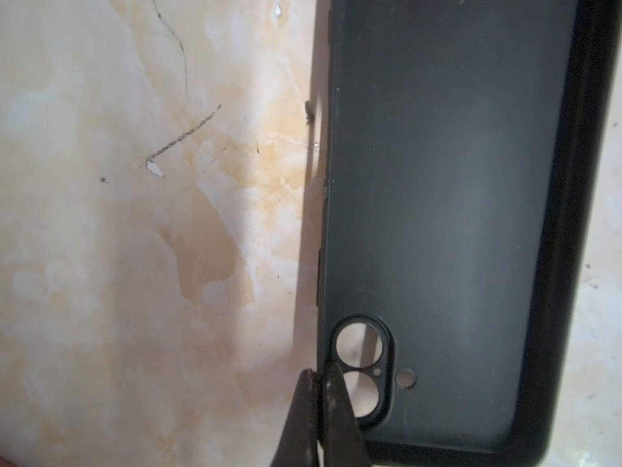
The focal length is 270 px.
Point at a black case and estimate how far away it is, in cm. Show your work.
Pixel: (470, 86)
Edges: (323, 227), (584, 239)
Size in the image = sqrt((584 - 323)^2 + (239 - 227)^2) = 261 px
Real size: about 8.5 cm
Depth = focal length * real size / size in the image = 270 * 8.5 / 261 = 8.8 cm
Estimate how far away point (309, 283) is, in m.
0.103
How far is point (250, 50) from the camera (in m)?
0.087
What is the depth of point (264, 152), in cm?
9.4
